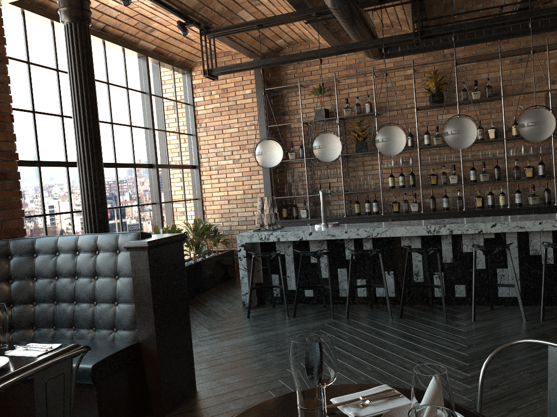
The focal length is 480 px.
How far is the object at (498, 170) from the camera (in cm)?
671.0
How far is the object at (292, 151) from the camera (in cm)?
768.1
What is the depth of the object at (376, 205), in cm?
731.5
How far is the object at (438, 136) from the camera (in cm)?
692.8
